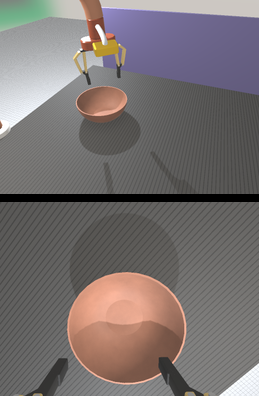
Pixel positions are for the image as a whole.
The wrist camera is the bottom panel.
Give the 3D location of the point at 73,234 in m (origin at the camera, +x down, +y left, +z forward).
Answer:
(-0.126, 0.111, 0.262)

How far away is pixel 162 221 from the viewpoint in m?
0.271

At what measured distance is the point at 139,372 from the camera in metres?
0.270

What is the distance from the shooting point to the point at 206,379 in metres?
0.347

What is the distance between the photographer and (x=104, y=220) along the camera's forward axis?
0.262 m

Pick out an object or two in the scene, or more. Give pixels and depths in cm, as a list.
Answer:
- bowl (126, 327): 30.5 cm

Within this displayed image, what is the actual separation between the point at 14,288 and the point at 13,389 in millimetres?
246

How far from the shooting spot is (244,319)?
1.060 feet

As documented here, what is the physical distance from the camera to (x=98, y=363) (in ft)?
0.869

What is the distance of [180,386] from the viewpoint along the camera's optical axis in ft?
0.407

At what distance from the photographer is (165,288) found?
0.737 feet

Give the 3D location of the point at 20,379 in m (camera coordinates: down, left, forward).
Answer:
(0.187, 0.256, 0.316)

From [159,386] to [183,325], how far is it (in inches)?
7.34

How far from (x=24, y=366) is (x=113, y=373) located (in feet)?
0.707
